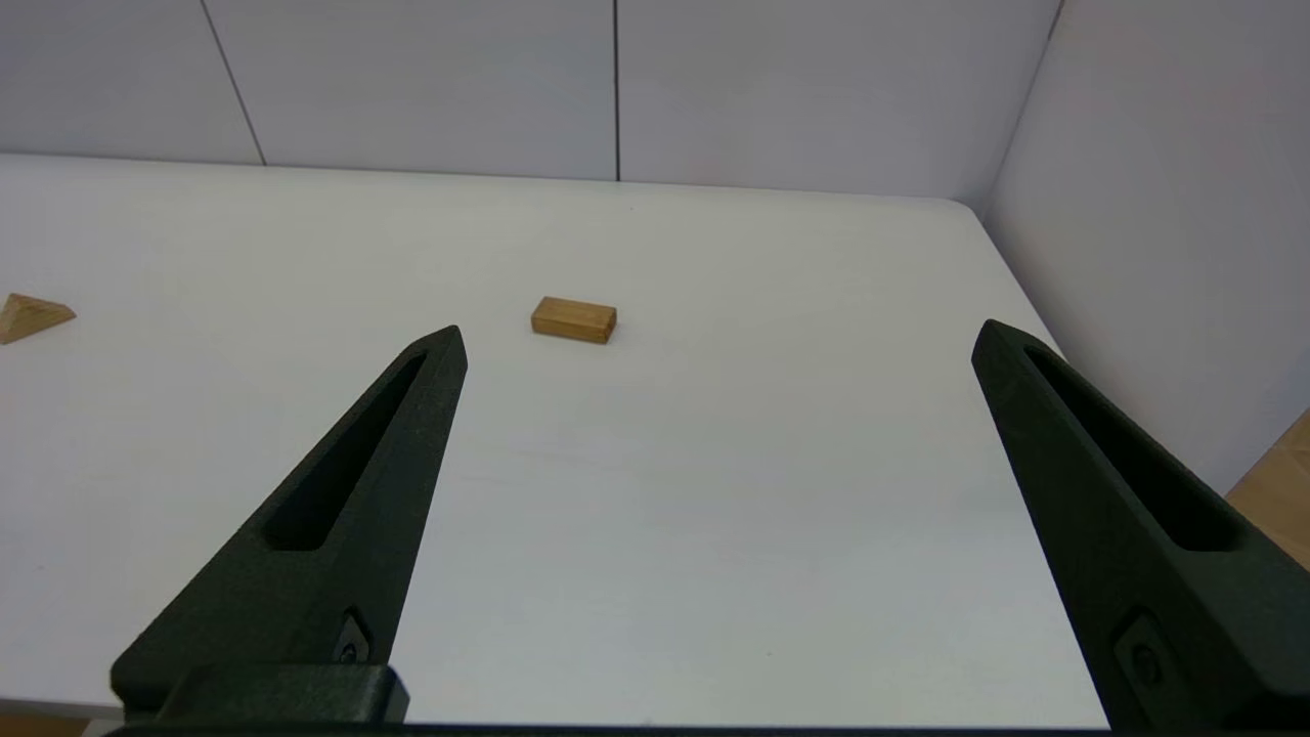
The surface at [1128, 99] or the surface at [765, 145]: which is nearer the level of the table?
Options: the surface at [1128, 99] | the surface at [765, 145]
the surface at [765, 145]
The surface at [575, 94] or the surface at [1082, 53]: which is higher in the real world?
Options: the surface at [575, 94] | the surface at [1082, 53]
the surface at [1082, 53]
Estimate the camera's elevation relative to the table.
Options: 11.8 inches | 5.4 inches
11.8 inches
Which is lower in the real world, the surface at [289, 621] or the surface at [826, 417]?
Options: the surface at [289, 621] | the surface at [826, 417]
the surface at [826, 417]
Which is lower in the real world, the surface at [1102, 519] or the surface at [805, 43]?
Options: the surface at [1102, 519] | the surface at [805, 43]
the surface at [805, 43]
